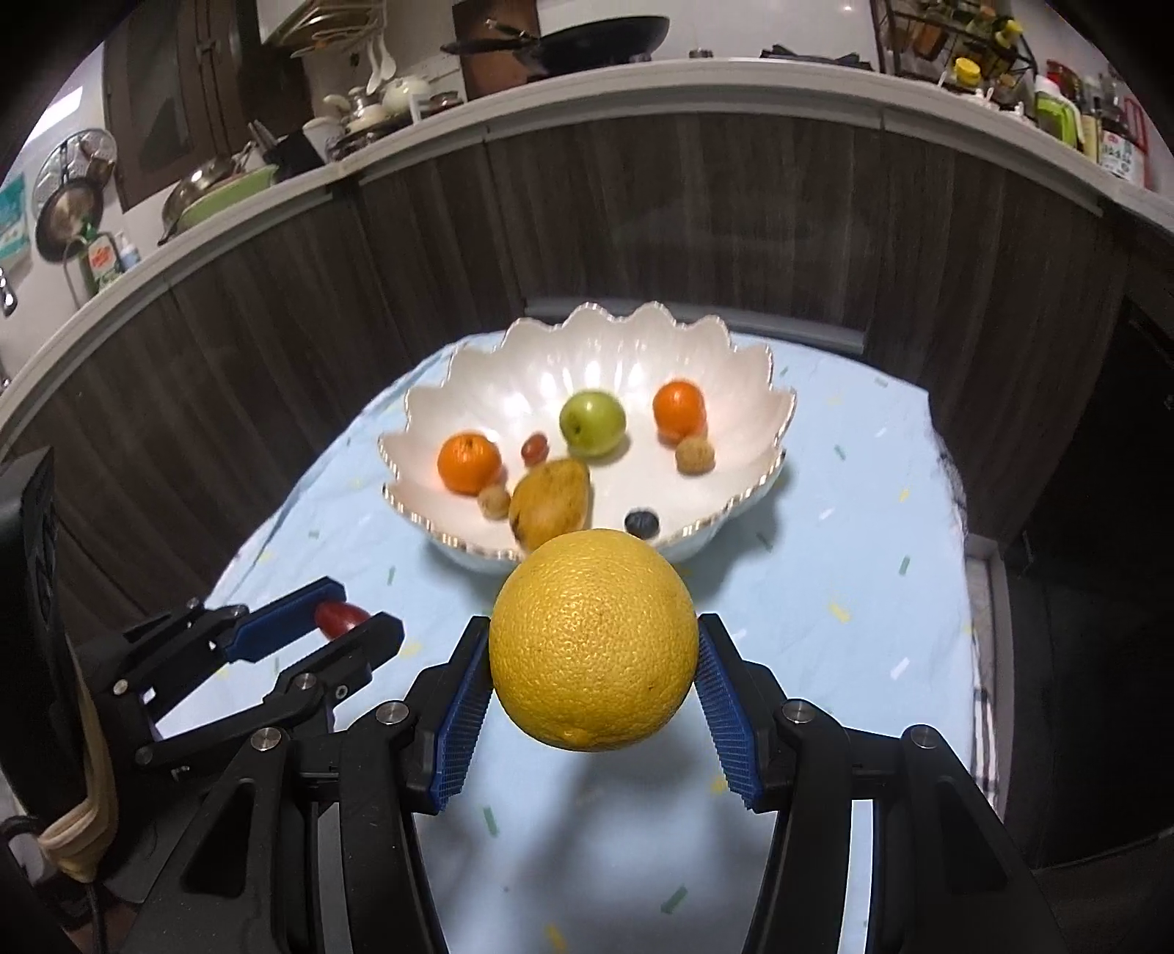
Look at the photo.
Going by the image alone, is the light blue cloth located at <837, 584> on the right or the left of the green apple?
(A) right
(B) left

A

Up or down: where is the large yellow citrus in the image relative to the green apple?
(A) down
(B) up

A

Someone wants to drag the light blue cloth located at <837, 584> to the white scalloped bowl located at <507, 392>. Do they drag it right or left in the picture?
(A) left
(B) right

A

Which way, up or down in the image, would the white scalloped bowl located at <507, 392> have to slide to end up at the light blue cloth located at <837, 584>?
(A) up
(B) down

B

